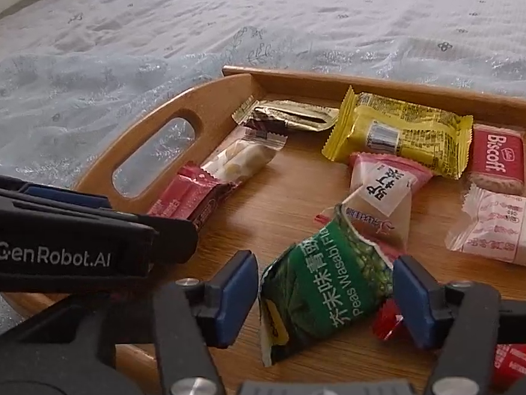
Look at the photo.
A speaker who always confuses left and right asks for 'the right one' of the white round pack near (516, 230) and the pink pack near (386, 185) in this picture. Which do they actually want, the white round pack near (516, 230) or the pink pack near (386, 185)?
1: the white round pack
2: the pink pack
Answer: 2
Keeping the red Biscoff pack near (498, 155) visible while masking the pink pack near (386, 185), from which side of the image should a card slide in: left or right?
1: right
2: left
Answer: 2
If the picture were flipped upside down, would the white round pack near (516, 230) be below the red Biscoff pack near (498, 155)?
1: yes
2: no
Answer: 2
